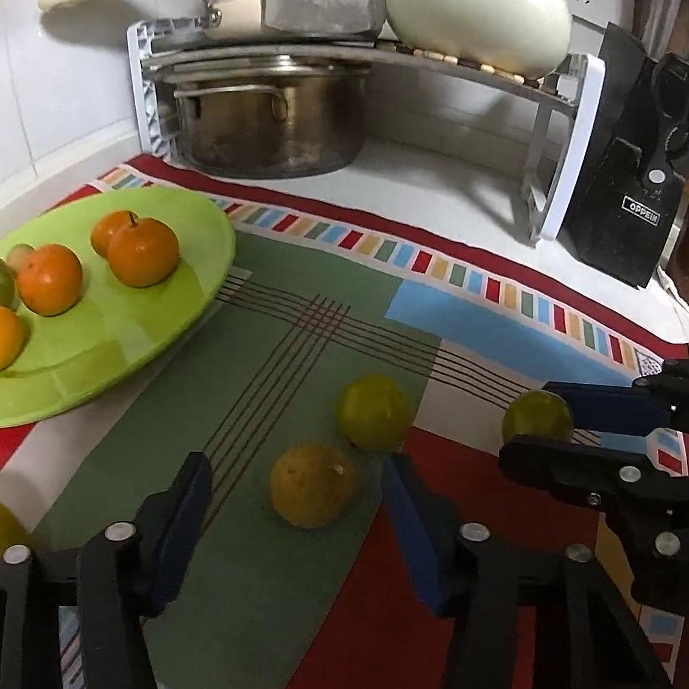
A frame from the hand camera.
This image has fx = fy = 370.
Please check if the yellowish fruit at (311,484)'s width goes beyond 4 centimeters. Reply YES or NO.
NO
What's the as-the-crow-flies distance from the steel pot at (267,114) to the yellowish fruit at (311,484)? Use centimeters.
approx. 28.5 centimeters
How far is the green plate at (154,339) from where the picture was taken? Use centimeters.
approx. 15.5 centimeters
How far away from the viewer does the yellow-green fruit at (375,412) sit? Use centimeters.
approx. 12.8 centimeters
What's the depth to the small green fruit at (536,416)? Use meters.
approx. 0.109 meters
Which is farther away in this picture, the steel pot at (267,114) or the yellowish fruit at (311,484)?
the steel pot
